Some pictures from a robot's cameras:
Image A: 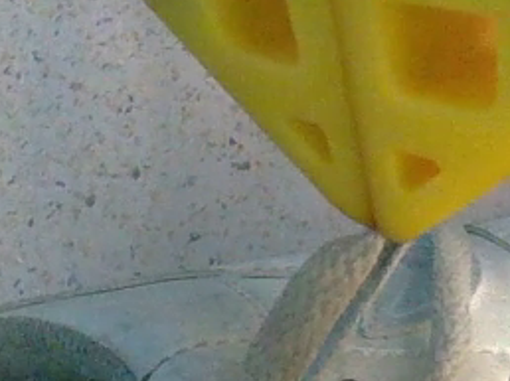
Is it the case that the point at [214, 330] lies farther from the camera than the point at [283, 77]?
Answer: Yes
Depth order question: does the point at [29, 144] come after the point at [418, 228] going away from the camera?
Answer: Yes
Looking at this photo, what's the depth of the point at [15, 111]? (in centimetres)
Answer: About 27.3 centimetres
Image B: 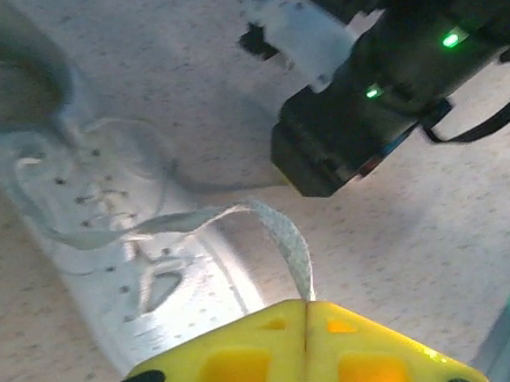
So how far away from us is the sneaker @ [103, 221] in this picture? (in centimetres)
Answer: About 23.5 centimetres
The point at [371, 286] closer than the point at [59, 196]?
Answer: No
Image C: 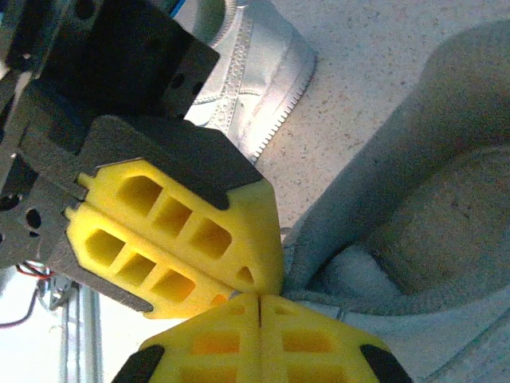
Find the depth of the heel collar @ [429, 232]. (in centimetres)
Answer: About 15.5 centimetres
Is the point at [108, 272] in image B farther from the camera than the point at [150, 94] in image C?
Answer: Yes
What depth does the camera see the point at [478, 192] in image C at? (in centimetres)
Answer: About 14.5 centimetres
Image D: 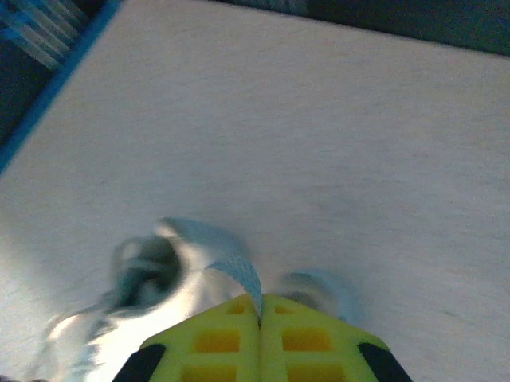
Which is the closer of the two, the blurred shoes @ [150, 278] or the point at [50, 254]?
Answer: The blurred shoes @ [150, 278]
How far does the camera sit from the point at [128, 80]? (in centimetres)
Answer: About 54.1 centimetres
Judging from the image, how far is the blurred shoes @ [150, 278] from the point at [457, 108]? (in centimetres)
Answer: About 37.8 centimetres
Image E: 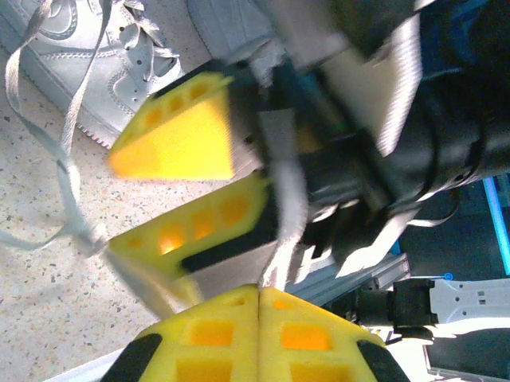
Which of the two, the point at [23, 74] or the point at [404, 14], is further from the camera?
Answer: The point at [23, 74]
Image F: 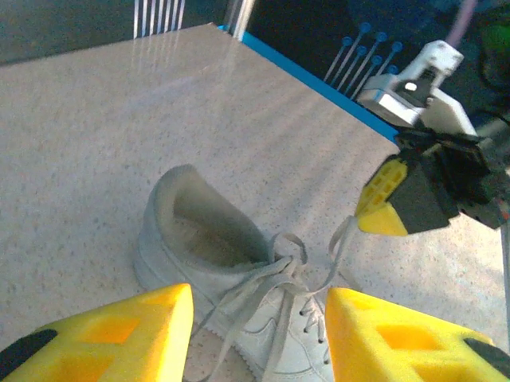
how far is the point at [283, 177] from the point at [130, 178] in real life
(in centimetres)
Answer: About 19.9 centimetres
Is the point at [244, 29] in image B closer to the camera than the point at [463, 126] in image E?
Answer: No
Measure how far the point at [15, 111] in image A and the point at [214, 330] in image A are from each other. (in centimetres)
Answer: About 18.3 centimetres
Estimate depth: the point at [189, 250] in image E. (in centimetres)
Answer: About 9.7 centimetres
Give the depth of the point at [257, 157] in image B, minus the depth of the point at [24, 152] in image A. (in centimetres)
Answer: 9.7 centimetres
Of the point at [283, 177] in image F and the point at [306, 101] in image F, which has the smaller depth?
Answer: The point at [283, 177] in image F
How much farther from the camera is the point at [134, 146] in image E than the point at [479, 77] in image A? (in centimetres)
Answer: 7.0 centimetres
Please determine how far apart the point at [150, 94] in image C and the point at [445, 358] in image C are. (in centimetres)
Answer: About 12.8 centimetres
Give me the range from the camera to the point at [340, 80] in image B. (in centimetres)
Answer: About 24.7 centimetres
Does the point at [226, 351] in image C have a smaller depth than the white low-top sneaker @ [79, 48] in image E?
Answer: Yes
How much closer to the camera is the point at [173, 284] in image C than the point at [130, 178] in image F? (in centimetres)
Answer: 24.7 centimetres
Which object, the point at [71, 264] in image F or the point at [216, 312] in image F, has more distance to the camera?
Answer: The point at [71, 264] in image F
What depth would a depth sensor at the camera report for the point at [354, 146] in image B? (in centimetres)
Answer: About 25.7 centimetres
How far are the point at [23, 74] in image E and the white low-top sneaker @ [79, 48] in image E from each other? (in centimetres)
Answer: About 6.1 centimetres
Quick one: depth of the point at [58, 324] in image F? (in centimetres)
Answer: About 6.7 centimetres
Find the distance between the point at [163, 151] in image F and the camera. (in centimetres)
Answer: About 38.8 centimetres
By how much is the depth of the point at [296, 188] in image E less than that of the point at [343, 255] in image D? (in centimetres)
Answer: 24.0 centimetres
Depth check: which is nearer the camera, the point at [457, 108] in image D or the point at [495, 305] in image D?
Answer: The point at [495, 305] in image D
